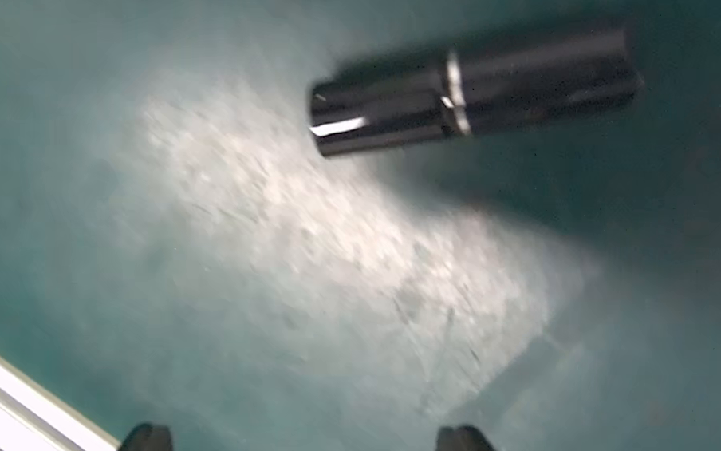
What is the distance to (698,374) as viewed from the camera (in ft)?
0.516

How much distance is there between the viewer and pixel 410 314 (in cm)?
17.0

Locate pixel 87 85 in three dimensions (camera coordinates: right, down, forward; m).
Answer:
(-0.094, -0.045, 0.171)

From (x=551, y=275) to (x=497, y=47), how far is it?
60 millimetres

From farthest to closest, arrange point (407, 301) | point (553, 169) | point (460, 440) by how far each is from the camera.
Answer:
point (407, 301) > point (553, 169) > point (460, 440)

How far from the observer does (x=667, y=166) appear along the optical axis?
0.468ft

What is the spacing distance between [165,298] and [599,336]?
5.37 inches

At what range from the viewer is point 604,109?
140mm

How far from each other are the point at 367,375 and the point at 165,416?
0.271ft

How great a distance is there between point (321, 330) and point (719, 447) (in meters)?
0.109

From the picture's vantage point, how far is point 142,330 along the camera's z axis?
0.196m

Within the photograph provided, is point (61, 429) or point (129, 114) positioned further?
point (61, 429)

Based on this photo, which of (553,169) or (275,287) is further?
(275,287)

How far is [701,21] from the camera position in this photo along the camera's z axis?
13.1 cm

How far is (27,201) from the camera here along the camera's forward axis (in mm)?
192

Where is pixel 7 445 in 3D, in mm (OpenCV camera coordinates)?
(-156, 90, 232)

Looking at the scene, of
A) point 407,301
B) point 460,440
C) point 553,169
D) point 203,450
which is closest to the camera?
point 460,440

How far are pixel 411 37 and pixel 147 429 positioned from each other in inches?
4.26

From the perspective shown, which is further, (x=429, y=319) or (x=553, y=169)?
(x=429, y=319)

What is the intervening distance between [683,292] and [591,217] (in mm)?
28

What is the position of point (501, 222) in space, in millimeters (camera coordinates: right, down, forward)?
(38, -2, 156)

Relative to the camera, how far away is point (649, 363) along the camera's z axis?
0.159m

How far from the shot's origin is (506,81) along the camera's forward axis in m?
0.140
